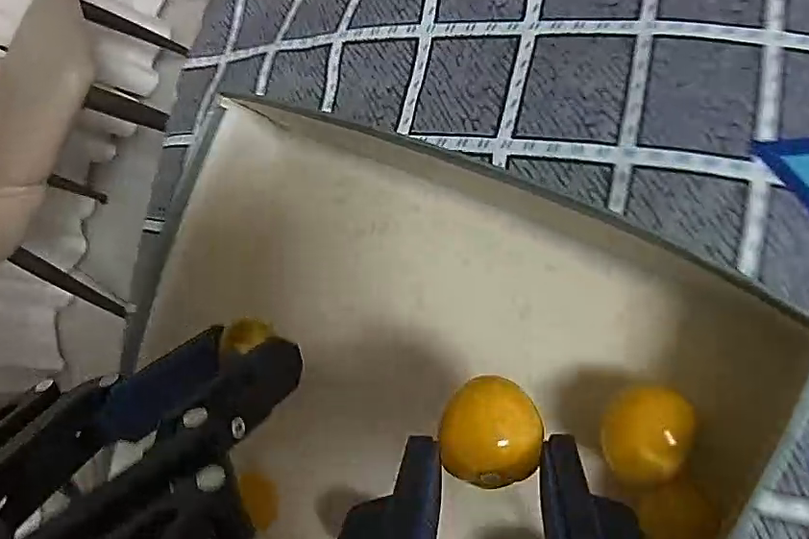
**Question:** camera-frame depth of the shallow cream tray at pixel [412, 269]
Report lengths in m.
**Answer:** 0.189

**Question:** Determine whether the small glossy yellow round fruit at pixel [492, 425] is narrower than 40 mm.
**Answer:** yes

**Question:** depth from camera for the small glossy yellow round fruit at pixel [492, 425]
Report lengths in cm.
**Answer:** 11.7

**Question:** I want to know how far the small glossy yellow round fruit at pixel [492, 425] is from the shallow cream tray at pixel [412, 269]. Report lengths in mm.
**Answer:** 84

